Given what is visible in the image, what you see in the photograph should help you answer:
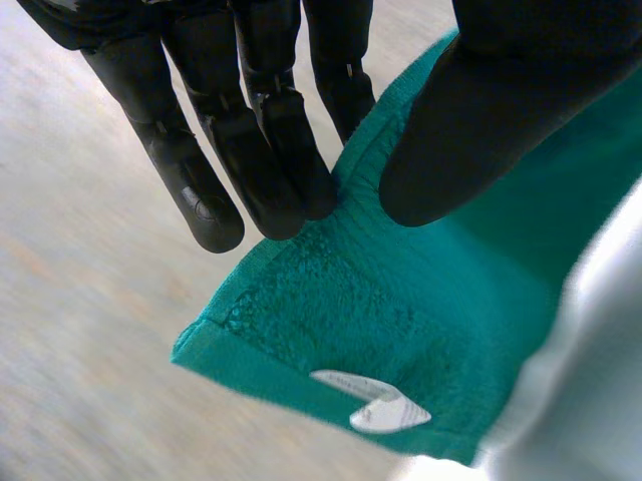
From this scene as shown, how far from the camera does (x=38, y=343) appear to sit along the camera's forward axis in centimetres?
53.9

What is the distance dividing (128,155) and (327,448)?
0.516 m

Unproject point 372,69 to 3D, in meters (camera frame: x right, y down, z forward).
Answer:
(0.084, -0.289, 0.649)

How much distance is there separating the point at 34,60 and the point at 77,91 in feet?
0.290

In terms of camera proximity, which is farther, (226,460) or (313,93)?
(313,93)

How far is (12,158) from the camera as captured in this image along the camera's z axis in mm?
584

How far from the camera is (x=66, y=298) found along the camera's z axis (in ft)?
1.810

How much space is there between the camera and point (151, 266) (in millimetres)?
567

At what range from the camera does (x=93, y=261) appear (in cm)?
56.4

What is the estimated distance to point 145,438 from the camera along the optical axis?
0.525 meters

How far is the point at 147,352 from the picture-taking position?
54.5cm

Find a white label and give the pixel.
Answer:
(372, 405)

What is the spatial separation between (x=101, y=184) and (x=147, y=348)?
0.252 meters

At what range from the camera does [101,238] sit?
57.0 centimetres

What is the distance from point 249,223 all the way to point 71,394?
1.097 ft

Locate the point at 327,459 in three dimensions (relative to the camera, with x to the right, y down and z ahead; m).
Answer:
(0.008, 0.295, 0.535)
